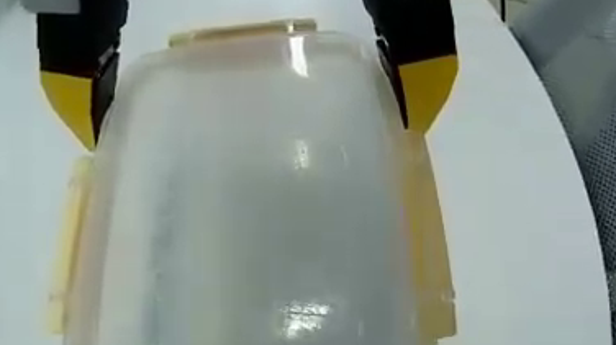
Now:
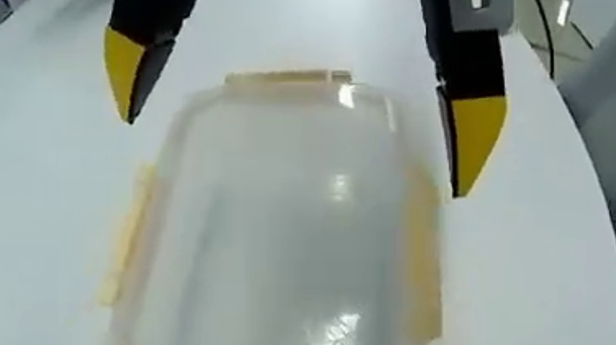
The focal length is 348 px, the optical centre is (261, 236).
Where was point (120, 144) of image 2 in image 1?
[50, 146]
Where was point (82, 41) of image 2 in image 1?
[15, 36]
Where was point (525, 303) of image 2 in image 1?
[492, 277]
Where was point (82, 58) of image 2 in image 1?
[12, 56]
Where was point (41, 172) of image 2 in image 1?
out of view
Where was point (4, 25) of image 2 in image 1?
out of view
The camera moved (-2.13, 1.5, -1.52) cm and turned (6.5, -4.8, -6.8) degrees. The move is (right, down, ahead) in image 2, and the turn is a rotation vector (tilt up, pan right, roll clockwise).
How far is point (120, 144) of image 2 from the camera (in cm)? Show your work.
Match in image 1: (50, 146)
Lens distortion: too large to triangulate
Estimated depth: about 26.9 cm
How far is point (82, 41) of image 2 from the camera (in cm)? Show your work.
Match in image 1: (15, 36)
Lens distortion: too large to triangulate
Estimated depth: about 40.8 cm
